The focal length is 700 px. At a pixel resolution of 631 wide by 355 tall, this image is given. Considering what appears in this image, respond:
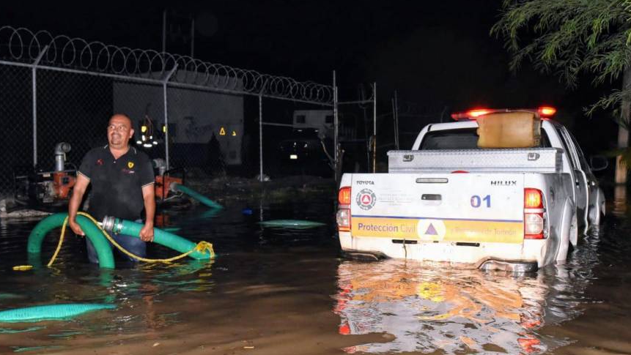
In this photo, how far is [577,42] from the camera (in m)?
8.91

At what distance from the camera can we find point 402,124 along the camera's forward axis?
110ft

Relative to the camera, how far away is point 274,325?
16.7 feet

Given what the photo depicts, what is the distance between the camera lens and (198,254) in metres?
7.96

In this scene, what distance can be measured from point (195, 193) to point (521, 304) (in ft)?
30.4

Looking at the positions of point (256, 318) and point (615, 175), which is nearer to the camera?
point (256, 318)

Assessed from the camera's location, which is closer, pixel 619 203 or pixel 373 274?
pixel 373 274

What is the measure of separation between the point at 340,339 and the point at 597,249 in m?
5.53

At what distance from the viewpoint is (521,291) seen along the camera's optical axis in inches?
250

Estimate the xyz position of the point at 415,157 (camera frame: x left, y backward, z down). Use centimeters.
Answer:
(-115, -824, -23)

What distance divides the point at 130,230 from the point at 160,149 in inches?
843

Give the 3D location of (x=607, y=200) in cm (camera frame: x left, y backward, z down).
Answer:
(-700, -1730, 57)

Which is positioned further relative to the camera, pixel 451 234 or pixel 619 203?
pixel 619 203

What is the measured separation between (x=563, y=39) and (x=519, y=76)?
24.6m

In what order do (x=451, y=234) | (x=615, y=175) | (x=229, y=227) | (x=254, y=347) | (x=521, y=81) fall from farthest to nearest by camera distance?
1. (x=521, y=81)
2. (x=615, y=175)
3. (x=229, y=227)
4. (x=451, y=234)
5. (x=254, y=347)

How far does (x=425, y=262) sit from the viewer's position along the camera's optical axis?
729 cm

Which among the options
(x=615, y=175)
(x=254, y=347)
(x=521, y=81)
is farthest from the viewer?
(x=521, y=81)

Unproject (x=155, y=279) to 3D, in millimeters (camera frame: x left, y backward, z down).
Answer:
(1556, -6776, 992)

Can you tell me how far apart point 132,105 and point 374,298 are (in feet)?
80.9

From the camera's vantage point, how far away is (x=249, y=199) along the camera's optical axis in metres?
16.8

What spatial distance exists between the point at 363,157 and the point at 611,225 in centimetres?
1648

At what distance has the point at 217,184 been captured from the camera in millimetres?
18525

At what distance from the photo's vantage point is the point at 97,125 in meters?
28.3
